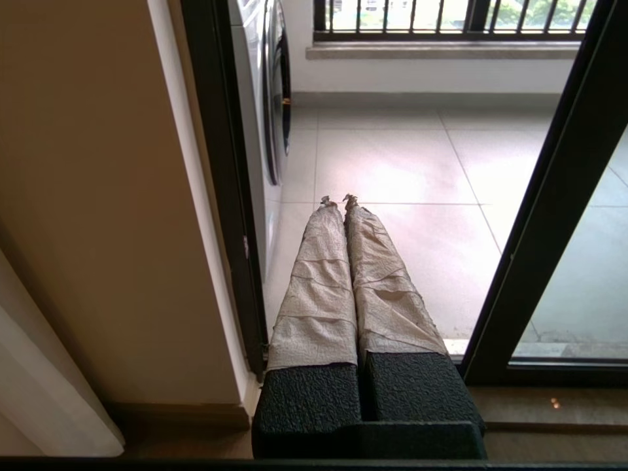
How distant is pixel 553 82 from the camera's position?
1.897 meters

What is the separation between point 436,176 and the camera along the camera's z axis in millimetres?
1585

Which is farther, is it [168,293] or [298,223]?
[298,223]

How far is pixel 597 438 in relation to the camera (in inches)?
34.11

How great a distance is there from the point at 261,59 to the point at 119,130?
0.476 m

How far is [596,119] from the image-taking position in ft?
1.797

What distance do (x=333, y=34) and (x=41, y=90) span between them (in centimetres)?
163.6

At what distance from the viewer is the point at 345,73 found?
189.5 centimetres

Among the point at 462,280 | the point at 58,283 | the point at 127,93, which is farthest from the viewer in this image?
the point at 462,280

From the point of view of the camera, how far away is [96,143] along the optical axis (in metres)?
0.436

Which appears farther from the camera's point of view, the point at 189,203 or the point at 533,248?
the point at 533,248

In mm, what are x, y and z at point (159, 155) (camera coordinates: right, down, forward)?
(-165, -85, 451)

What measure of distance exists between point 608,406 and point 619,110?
685 mm

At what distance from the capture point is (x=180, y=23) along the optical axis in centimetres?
43.9

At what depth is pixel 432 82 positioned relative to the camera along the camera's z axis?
1947 mm

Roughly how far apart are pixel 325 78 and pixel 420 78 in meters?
0.434

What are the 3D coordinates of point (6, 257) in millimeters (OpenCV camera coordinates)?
(-388, 28, 524)

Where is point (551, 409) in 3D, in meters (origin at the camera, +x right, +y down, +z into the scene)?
(0.509, 0.373, 0.905)

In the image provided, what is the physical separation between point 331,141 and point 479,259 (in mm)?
761

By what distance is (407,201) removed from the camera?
1.474 metres

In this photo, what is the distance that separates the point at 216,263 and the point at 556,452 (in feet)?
2.583

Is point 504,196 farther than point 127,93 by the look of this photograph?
Yes

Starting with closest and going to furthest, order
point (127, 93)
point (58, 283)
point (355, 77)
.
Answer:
point (127, 93) → point (58, 283) → point (355, 77)
